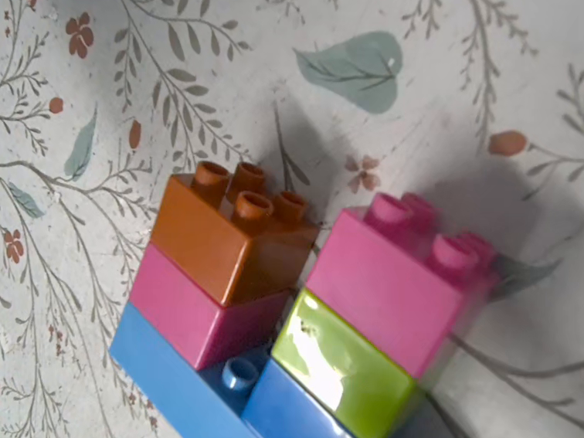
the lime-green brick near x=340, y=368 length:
0.033 m
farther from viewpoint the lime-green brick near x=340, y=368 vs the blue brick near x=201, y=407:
the blue brick
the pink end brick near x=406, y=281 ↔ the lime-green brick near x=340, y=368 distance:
0.025 m
